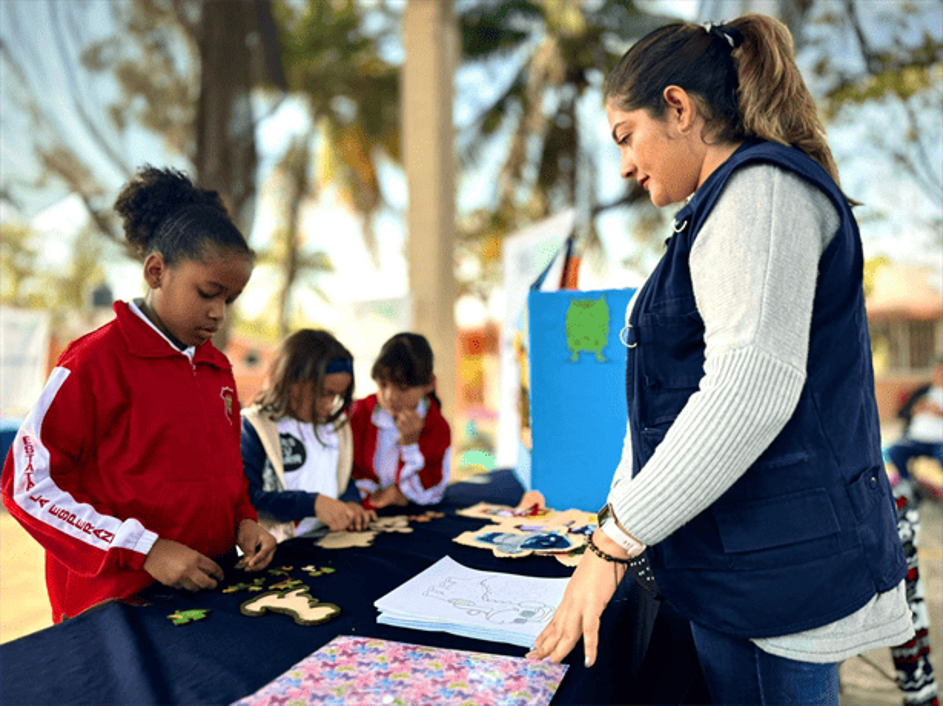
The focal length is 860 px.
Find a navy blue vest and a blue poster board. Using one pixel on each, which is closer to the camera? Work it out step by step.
Navy blue vest: pixel (802, 475), depth: about 106.0 cm
Blue poster board: pixel (576, 393), depth: about 202.3 cm
Comparison: 106.0 < 202.3
Closer: navy blue vest
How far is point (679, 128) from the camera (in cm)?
115.6
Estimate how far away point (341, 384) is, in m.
2.185
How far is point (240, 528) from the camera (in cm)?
164.2
